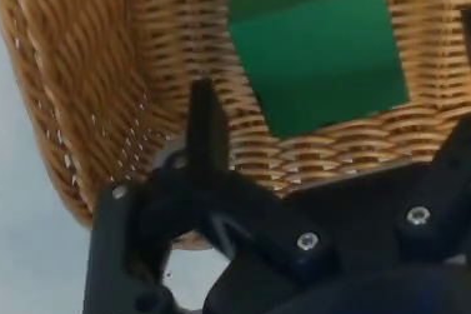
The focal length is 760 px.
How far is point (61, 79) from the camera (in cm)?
27.0
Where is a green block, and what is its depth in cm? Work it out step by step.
Position in the image: (311, 31)
Opposite edges: (236, 51), (386, 8)
Size in pixels = sqrt((386 - 236)^2 + (51 - 8)^2) = 156 px
Real size ≈ 5.0 cm
Depth = focal length * real size / size in pixels = 760 * 5.0 / 156 = 24.4 cm
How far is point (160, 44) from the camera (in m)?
0.31
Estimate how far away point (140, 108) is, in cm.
32.3
